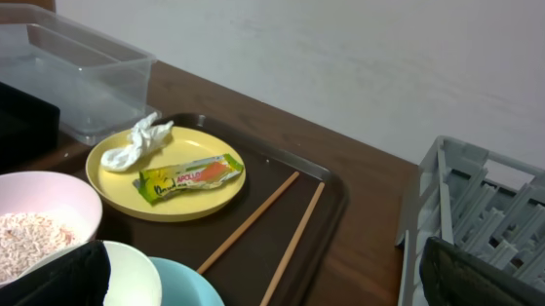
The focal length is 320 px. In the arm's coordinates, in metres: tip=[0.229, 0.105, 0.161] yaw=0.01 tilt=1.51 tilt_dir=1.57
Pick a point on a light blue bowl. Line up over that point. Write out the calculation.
Light blue bowl: pixel (193, 305)
Spot straight below the gripper: below the image
Offset right in the image: about -0.022 m
Offset up in the image: about 0.076 m
Image right, in the arm's axes = (cos(yaw), sin(yaw)) = (cos(0.01), sin(0.01)) = (1.000, 0.010)
Image up, in the arm's axes = (-sin(yaw), cos(yaw)) = (-0.010, 1.000)
Move = offset right * image right + offset up * image up = -0.022 * (1.000, 0.010) + 0.076 * (-0.010, 1.000) = (-0.023, 0.076) m
Goal = tip + move = (0.229, 0.105) + (-0.023, 0.076) = (0.206, 0.181) m
Distance to move = sqrt((-0.023)^2 + 0.076^2) = 0.079 m
Lined up to begin with (within 0.02 m)? 0.079 >= 0.02, so no
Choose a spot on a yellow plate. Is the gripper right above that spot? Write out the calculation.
Yellow plate: pixel (193, 146)
Spot straight below the gripper: below the image
Offset right in the image: about -0.069 m
Offset up in the image: about 0.335 m
Image right, in the arm's axes = (cos(yaw), sin(yaw)) = (cos(0.01), sin(0.01)) = (1.000, 0.010)
Image up, in the arm's axes = (-sin(yaw), cos(yaw)) = (-0.010, 1.000)
Move = offset right * image right + offset up * image up = -0.069 * (1.000, 0.010) + 0.335 * (-0.010, 1.000) = (-0.072, 0.334) m
Goal = tip + move = (0.229, 0.105) + (-0.072, 0.334) = (0.157, 0.439) m
Distance to move = sqrt((-0.072)^2 + 0.334^2) = 0.342 m
Lined up (within 0.02 m)? 0.342 >= 0.02, so no
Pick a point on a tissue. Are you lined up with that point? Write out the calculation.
Tissue: pixel (145, 137)
Spot straight below the gripper: below the image
Offset right in the image: about -0.123 m
Offset up in the image: about 0.291 m
Image right, in the arm's axes = (cos(yaw), sin(yaw)) = (cos(0.01), sin(0.01)) = (1.000, 0.010)
Image up, in the arm's axes = (-sin(yaw), cos(yaw)) = (-0.010, 1.000)
Move = offset right * image right + offset up * image up = -0.123 * (1.000, 0.010) + 0.291 * (-0.010, 1.000) = (-0.126, 0.290) m
Goal = tip + move = (0.229, 0.105) + (-0.126, 0.290) = (0.103, 0.395) m
Distance to move = sqrt((-0.126)^2 + 0.290^2) = 0.316 m
Lined up (within 0.02 m)? 0.316 >= 0.02, so no
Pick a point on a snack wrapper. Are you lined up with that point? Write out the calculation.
Snack wrapper: pixel (201, 173)
Spot straight below the gripper: below the image
Offset right in the image: about -0.046 m
Offset up in the image: about 0.266 m
Image right, in the arm's axes = (cos(yaw), sin(yaw)) = (cos(0.01), sin(0.01)) = (1.000, 0.010)
Image up, in the arm's axes = (-sin(yaw), cos(yaw)) = (-0.010, 1.000)
Move = offset right * image right + offset up * image up = -0.046 * (1.000, 0.010) + 0.266 * (-0.010, 1.000) = (-0.049, 0.266) m
Goal = tip + move = (0.229, 0.105) + (-0.049, 0.266) = (0.180, 0.371) m
Distance to move = sqrt((-0.049)^2 + 0.266^2) = 0.270 m
Lined up (within 0.02 m)? 0.270 >= 0.02, so no
